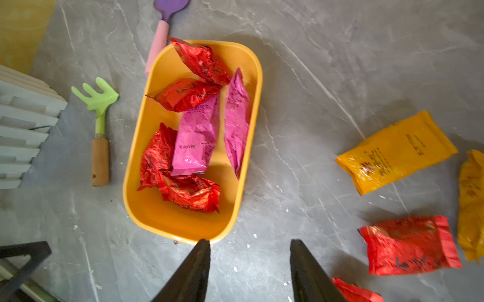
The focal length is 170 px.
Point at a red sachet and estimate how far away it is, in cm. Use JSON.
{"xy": [411, 243], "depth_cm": 19.3}
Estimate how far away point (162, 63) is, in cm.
24.9
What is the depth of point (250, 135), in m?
0.20
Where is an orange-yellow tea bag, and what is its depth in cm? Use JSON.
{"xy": [411, 145], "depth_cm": 19.7}
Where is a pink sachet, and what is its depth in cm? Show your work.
Location: (195, 143)
Endpoints: (190, 174), (203, 102)
Size in pixels = √((203 - 190)² + (174 - 102)²) = 73 px
Real size ≈ 10.4 cm
Depth = focal length · real size / size in pixels = 170 · 10.4 / 73 = 24.2 cm
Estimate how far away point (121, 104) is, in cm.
32.8
